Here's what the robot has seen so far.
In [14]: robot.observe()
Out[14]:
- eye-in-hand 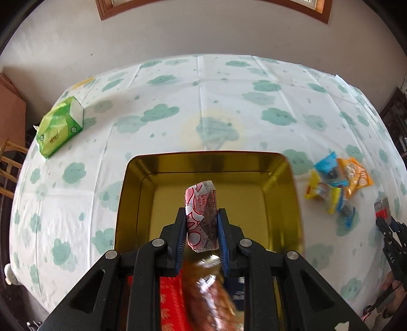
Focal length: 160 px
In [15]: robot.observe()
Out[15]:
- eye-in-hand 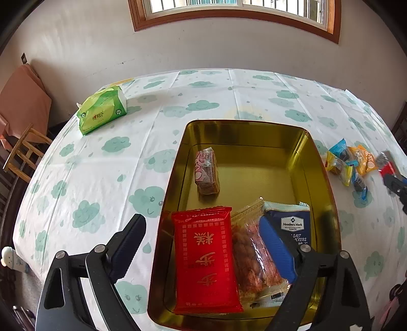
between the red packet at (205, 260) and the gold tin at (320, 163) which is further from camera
the gold tin
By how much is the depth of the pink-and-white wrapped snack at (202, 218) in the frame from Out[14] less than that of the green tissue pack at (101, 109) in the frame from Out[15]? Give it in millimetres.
190mm
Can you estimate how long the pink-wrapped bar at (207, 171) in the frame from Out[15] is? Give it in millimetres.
~56mm
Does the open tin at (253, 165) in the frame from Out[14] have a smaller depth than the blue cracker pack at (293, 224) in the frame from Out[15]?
no
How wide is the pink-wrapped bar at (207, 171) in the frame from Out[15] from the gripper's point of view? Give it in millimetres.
~27mm
